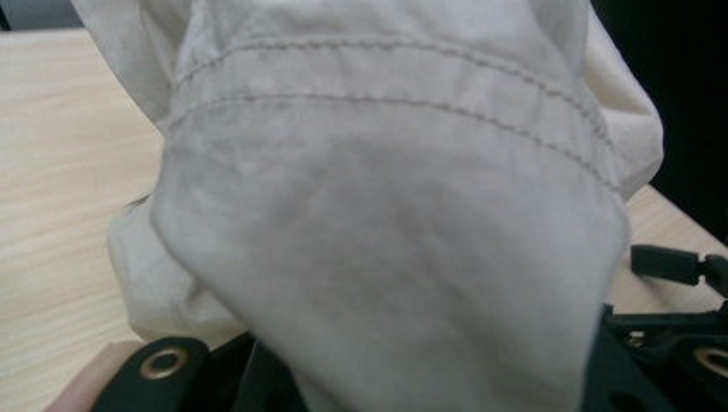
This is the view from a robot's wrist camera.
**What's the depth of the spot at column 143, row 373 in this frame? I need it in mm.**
About 63 mm.

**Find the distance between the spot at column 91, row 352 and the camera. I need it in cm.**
18.5 cm.

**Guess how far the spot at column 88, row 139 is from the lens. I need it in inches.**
The camera is 10.5 in from the spot at column 88, row 139.

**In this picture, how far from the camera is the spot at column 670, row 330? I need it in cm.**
Roughly 19.1 cm from the viewpoint.

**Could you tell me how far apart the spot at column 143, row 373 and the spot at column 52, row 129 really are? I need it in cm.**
About 29.0 cm apart.

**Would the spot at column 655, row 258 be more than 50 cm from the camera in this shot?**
no

